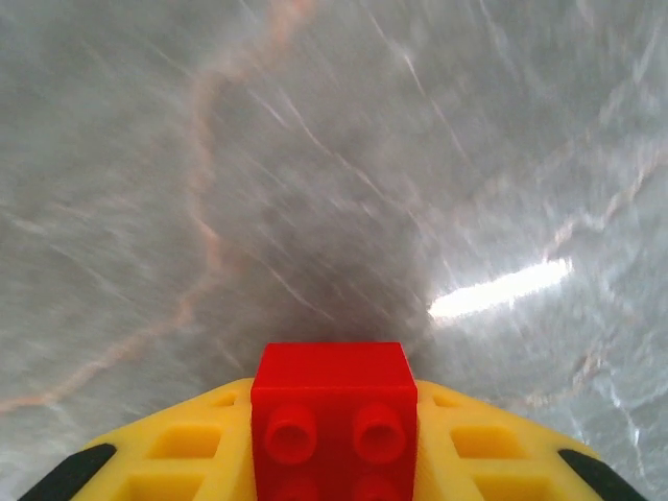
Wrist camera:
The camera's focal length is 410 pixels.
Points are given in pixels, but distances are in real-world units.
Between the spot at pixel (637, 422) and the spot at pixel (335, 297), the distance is 9.1 cm.
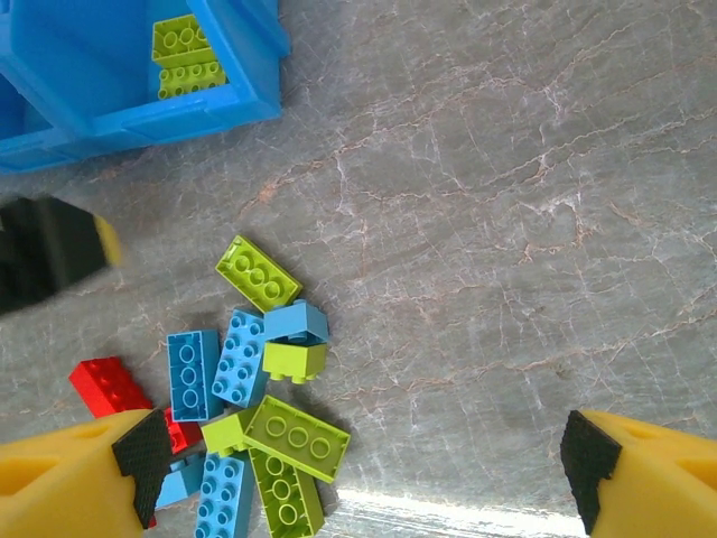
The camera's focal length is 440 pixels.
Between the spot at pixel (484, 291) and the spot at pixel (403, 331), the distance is 5.9 cm.
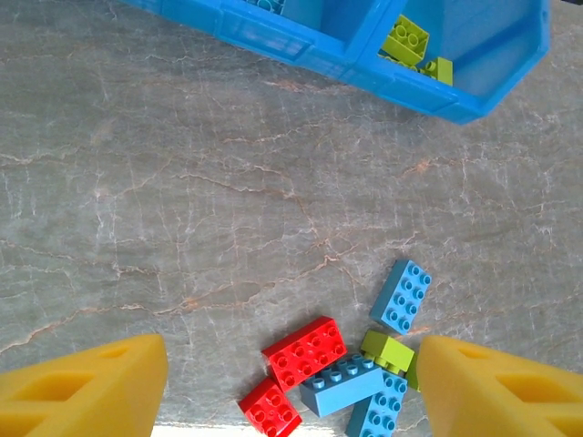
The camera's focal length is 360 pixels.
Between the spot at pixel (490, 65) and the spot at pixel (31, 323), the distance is 44.0 cm.
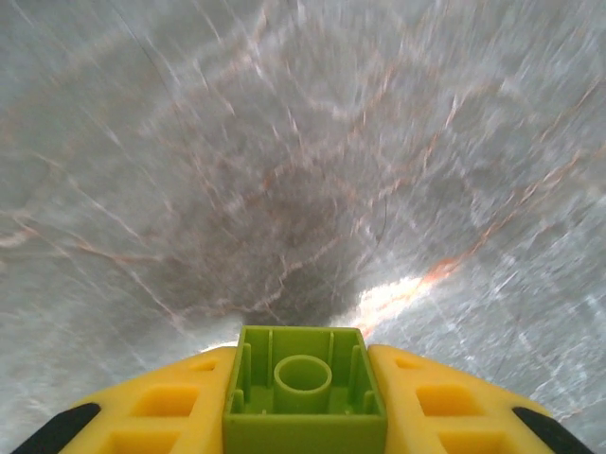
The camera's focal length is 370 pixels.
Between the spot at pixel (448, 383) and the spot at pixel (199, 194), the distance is 7.6 cm.
